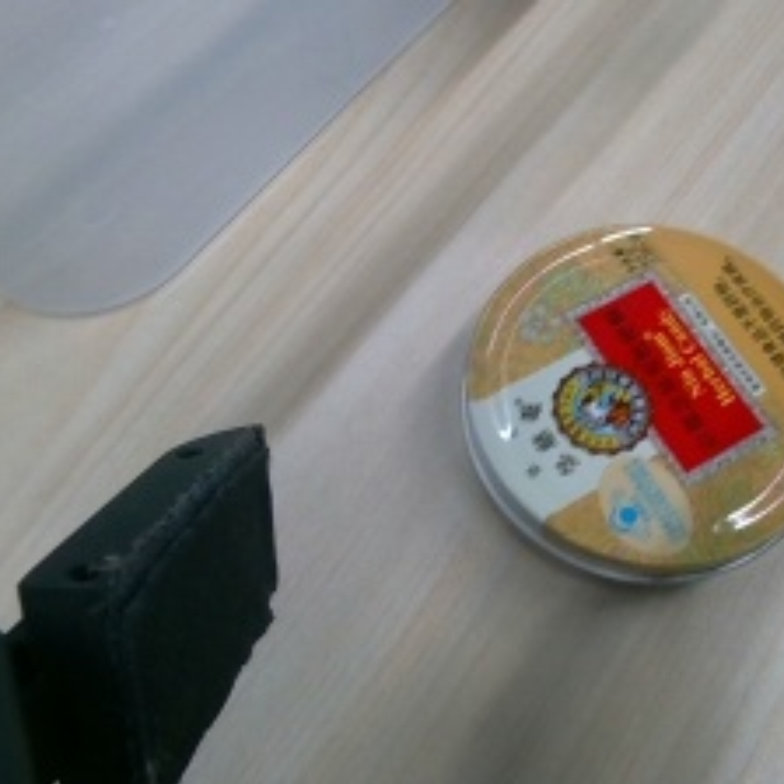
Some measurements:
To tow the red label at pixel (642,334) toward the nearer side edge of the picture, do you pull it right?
yes
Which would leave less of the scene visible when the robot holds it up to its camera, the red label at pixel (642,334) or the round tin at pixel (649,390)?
the round tin
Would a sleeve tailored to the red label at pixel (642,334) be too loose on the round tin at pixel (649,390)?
no
